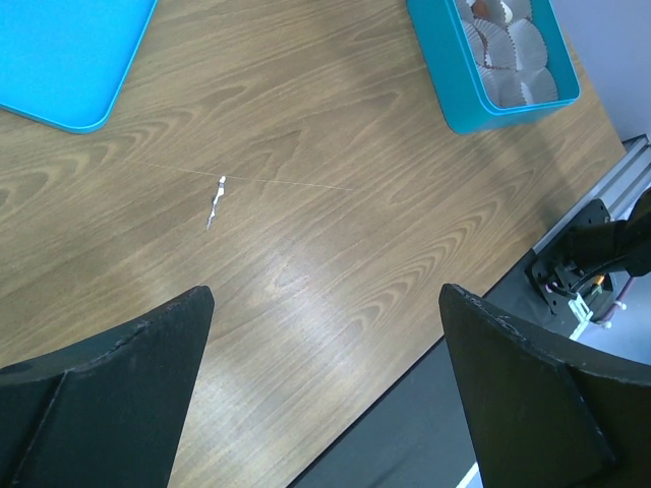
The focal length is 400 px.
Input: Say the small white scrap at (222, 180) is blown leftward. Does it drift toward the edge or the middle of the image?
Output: The edge.
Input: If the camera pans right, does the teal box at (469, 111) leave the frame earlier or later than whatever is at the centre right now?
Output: Later.
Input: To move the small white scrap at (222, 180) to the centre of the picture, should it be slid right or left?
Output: Right.
